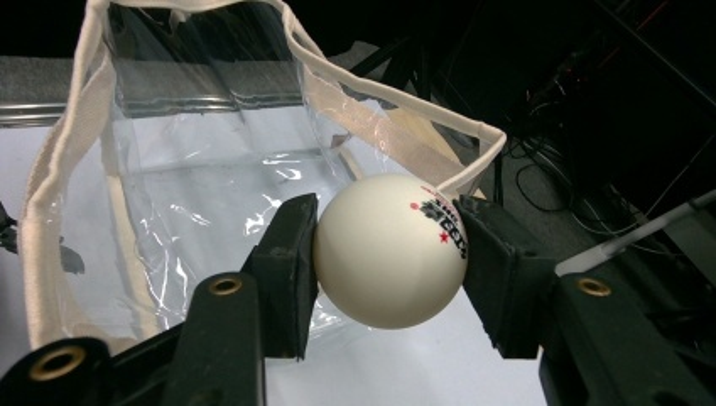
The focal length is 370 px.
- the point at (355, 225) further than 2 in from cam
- Yes
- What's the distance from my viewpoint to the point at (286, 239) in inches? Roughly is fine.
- Looks like 3 in.
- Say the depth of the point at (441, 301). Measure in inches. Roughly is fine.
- About 3 in.
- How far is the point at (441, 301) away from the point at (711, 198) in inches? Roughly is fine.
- 62 in
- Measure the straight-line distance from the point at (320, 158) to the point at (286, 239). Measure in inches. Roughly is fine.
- Close to 14 in.
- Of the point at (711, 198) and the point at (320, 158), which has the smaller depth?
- The closer one is the point at (320, 158).
